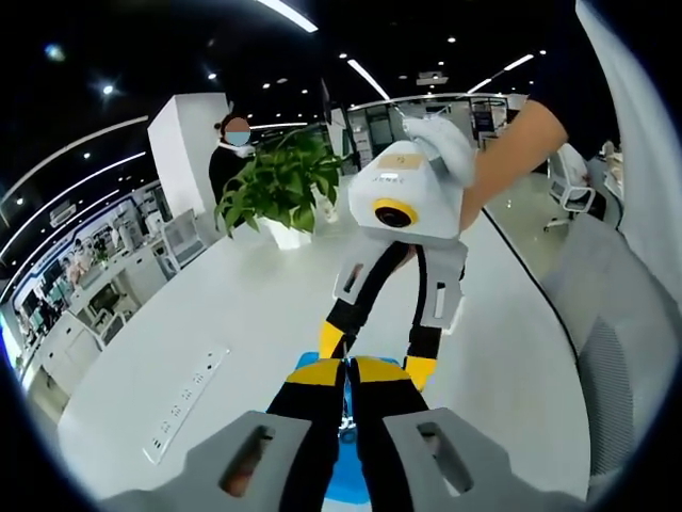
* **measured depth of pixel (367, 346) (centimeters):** 31.8
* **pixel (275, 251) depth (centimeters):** 71.1
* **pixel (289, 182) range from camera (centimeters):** 50.8
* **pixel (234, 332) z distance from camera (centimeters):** 40.2
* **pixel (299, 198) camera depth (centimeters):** 56.4
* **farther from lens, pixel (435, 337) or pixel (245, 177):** pixel (245, 177)
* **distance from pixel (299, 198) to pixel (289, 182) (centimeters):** 6.4
